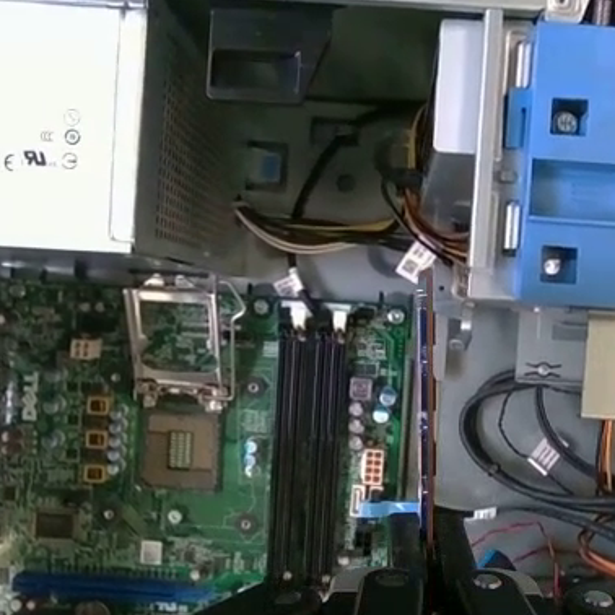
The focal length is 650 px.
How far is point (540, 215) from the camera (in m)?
0.192
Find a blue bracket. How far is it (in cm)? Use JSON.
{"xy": [583, 168], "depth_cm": 19.0}
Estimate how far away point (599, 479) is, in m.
0.311
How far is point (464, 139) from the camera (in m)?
0.197
